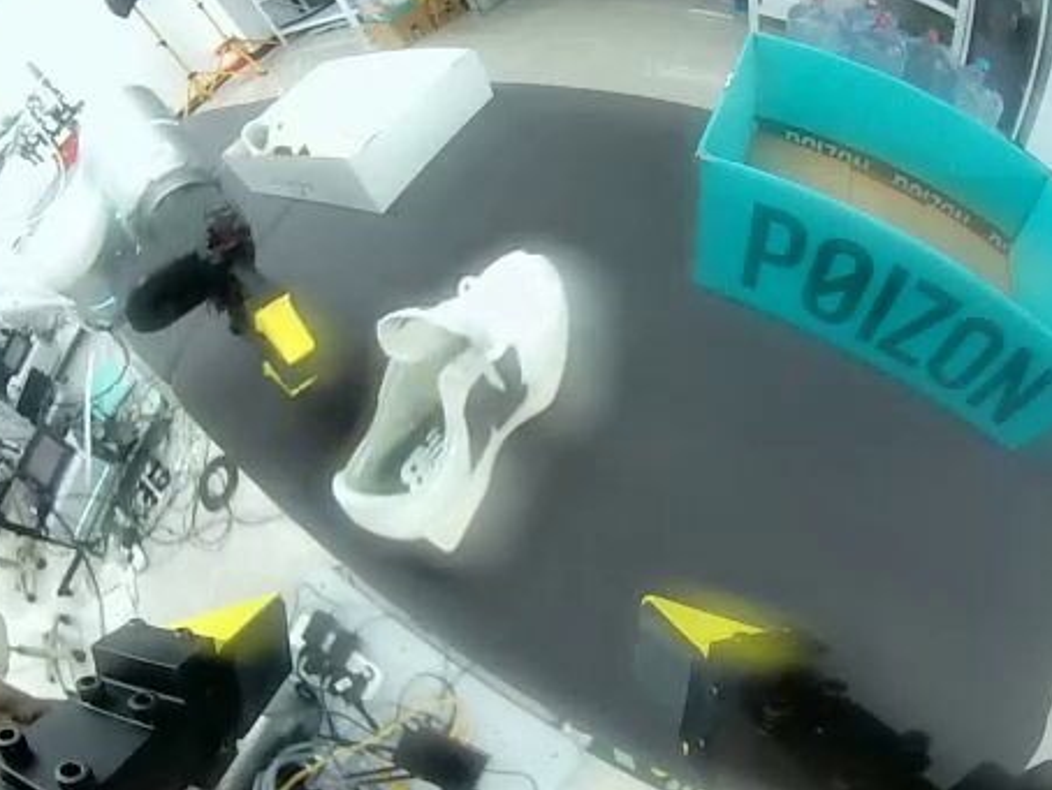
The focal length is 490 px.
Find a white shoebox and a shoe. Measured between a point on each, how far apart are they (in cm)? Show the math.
White shoebox: at (353, 133), depth ~ 56.4 cm
Shoe: at (476, 364), depth ~ 34.2 cm
Gap across the image ~ 38.8 cm
Depth gap = 56.4 - 34.2 = 22.2 cm
Distance = sqrt(gap across the image**2 + depth gap**2) = sqrt(38.8**2 + 22.2**2) = 44.7 cm
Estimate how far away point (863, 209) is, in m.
0.373
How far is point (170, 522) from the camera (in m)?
1.574
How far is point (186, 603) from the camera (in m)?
1.426
